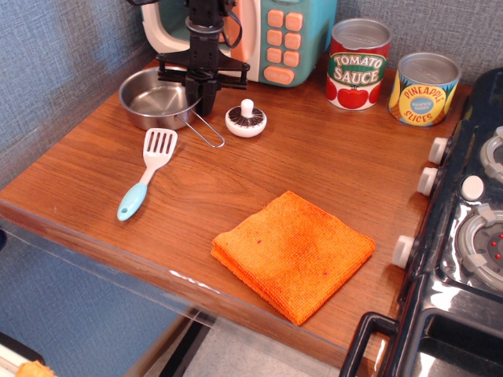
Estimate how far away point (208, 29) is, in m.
0.484
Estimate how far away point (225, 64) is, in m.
0.526
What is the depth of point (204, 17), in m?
0.481
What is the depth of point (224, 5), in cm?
47.4
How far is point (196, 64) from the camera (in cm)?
51.8
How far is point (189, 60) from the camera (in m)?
0.524
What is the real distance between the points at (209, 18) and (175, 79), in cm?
8.8
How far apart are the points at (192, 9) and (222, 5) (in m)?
0.031
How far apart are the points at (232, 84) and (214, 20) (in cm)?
8.1
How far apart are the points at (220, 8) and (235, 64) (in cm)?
6.6
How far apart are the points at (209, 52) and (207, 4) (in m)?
0.052
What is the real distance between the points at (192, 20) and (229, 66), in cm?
6.4
